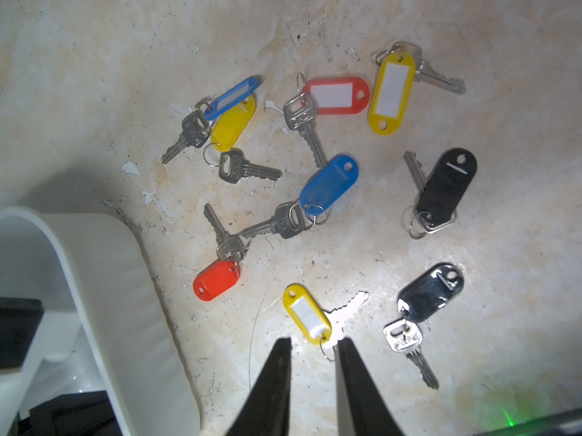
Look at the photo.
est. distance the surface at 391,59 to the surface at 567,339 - 20.1 centimetres.
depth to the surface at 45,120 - 24.8 centimetres.
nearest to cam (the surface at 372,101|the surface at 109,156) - The surface at 372,101.
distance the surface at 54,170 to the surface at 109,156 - 7.2 centimetres.
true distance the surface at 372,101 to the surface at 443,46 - 5.1 centimetres.
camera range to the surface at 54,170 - 25.3 centimetres.
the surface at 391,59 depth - 15.6 centimetres.
